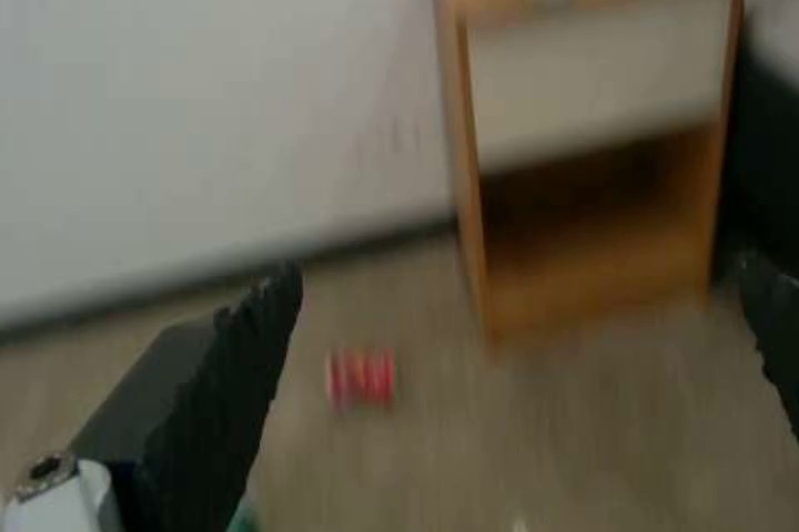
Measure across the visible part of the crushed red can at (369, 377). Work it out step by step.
Real span ≈ 11.6 cm
Opposite edges: (325, 380), (395, 376)
Span in pixels = sqrt((395 - 325)^2 + (380 - 376)^2) = 70 px
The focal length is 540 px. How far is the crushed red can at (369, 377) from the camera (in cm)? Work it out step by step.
Distance from the camera = focal length * real span / span in pixels = 540 * 11.6 / 70 = 89.5 cm
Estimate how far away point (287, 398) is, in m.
0.92
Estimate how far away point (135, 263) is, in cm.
106.1
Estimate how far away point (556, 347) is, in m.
0.92
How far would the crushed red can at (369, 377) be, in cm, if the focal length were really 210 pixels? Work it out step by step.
Distance from the camera = focal length * real span / span in pixels = 210 * 11.6 / 70 = 34.8 cm
